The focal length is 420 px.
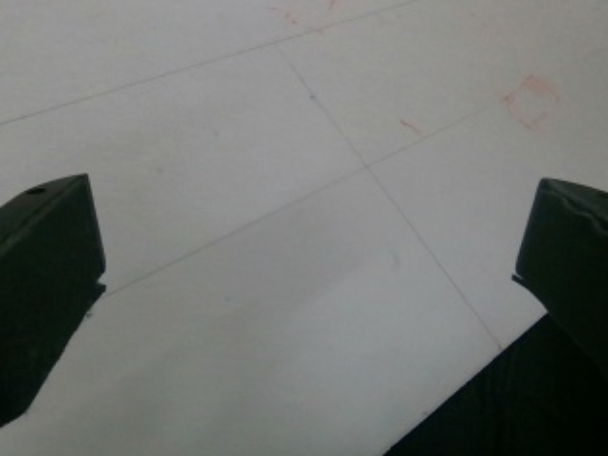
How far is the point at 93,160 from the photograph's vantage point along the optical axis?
7.16 inches

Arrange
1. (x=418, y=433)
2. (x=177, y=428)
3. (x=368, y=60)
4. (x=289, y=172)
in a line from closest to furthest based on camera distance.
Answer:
(x=177, y=428)
(x=418, y=433)
(x=289, y=172)
(x=368, y=60)

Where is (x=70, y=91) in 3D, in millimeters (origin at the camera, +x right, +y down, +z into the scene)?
(-111, -65, 193)

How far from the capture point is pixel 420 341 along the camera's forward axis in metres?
0.19

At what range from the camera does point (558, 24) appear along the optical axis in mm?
319

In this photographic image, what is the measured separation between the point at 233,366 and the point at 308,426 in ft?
0.12

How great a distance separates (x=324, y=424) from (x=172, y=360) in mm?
63

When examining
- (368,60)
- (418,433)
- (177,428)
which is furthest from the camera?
(368,60)

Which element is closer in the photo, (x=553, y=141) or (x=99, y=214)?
(x=99, y=214)

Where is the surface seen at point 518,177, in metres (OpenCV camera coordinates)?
(0.122, -0.029, 0.244)

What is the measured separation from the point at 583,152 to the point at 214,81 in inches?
9.00

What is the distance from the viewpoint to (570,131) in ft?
0.89

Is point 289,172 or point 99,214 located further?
point 289,172

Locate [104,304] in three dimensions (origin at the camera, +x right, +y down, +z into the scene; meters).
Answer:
(-0.077, 0.030, 0.158)

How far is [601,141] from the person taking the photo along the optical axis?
275 mm

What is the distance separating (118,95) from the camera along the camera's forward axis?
199 millimetres

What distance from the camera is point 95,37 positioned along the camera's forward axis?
0.689 ft

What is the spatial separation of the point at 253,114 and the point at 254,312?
0.338 ft

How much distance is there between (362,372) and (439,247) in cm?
7.5

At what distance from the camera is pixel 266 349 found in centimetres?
16.7

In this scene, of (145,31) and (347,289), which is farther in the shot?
(145,31)

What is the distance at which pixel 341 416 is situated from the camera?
0.538 feet

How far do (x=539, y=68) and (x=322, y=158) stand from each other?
0.609 ft
